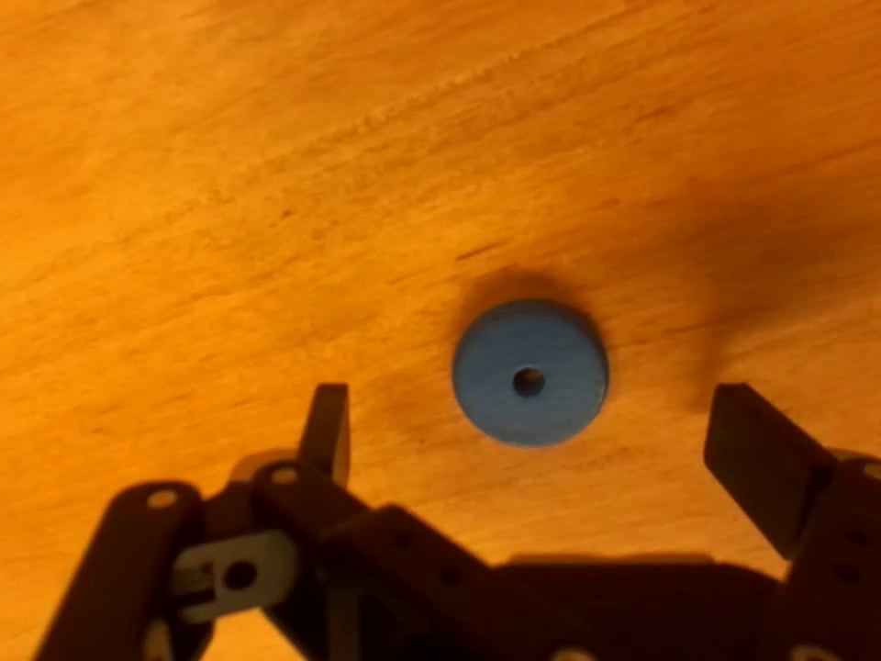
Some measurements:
Input: position of the blue disc wrt camera, x right, y up, z backward, units cm?
Output: 2.9, -2.1, -16.7
